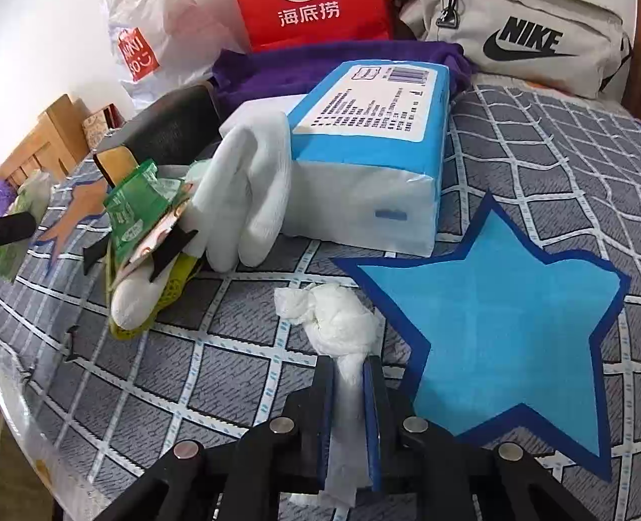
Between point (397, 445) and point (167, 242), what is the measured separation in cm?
13.0

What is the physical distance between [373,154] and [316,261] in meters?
0.06

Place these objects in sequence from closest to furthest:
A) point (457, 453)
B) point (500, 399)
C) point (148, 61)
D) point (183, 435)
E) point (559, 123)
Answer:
point (457, 453) < point (500, 399) < point (183, 435) < point (559, 123) < point (148, 61)

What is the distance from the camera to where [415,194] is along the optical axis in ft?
0.41

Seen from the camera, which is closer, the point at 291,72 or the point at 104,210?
the point at 104,210

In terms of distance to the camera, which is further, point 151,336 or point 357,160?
point 151,336

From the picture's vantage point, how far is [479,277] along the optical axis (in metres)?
0.14

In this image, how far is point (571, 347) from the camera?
0.324ft

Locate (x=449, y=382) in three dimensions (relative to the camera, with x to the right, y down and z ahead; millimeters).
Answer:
(51, 48, 108)

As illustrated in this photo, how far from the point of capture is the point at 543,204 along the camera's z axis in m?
0.16

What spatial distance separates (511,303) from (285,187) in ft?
0.38

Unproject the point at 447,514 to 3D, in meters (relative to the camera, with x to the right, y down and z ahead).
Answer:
(0.023, 0.048, 0.040)

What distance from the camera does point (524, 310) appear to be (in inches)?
4.60

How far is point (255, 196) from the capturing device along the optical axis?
0.14m

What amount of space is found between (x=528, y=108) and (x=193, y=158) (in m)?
0.35

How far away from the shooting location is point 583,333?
10.0cm

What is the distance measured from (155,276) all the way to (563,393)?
0.19 m

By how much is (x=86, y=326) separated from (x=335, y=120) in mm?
212

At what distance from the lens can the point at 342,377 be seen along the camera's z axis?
108 mm

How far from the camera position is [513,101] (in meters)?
0.26

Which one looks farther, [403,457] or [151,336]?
[151,336]

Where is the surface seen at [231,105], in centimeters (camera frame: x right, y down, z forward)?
(-9.5, -16.4, 28.8)

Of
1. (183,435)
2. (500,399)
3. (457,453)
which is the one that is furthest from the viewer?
(183,435)
